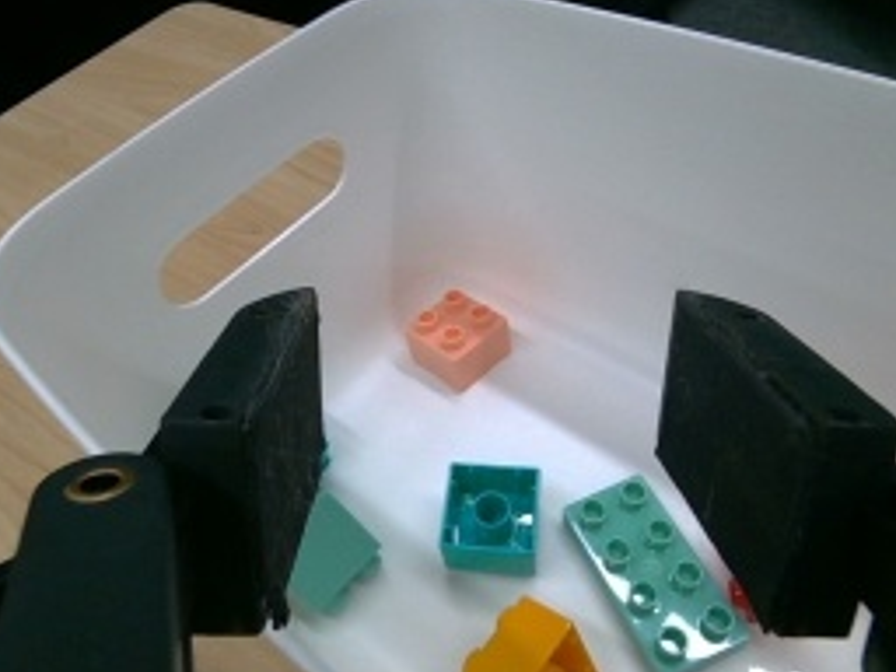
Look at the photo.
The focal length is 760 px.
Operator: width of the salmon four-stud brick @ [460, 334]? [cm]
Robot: 3.6 centimetres
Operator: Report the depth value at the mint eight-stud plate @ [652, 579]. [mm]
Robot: 247 millimetres
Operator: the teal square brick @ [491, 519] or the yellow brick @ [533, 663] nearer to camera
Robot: The yellow brick
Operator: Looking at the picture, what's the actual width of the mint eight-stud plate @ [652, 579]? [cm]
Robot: 3.1 centimetres
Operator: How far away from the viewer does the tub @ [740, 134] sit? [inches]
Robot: 8.5 inches
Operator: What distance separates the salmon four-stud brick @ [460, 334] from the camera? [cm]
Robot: 30.6 centimetres
